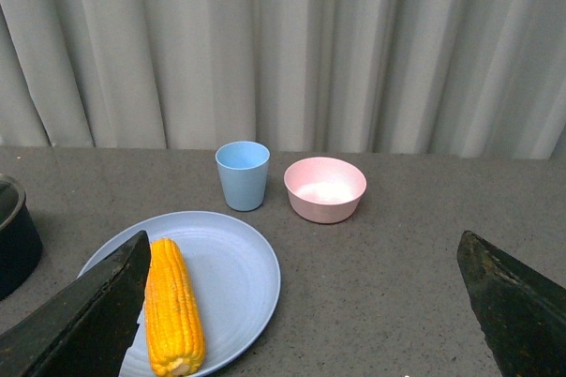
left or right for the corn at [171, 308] left
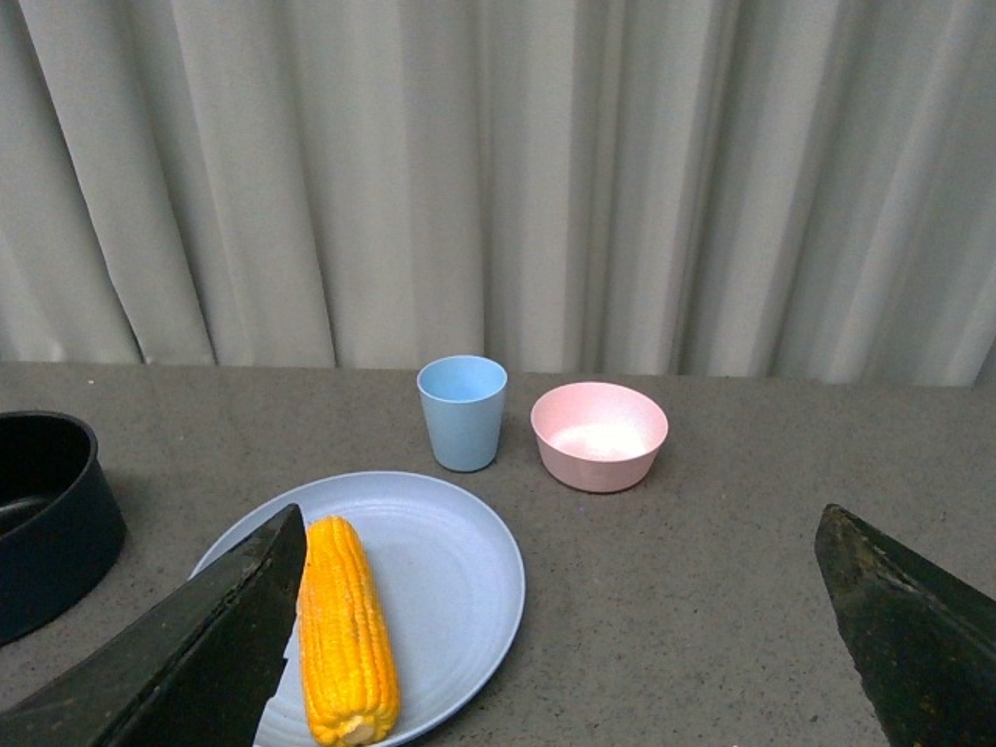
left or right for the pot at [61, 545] left
